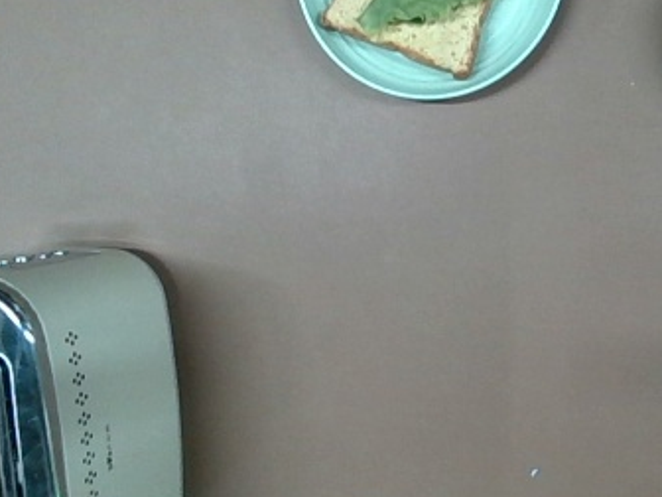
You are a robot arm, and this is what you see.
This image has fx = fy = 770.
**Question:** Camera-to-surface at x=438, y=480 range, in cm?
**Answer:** 60.8

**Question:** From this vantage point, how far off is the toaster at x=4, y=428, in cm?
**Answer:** 50.1

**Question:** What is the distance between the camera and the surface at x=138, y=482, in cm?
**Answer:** 58.0

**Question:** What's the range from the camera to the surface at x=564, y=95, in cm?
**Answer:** 55.3

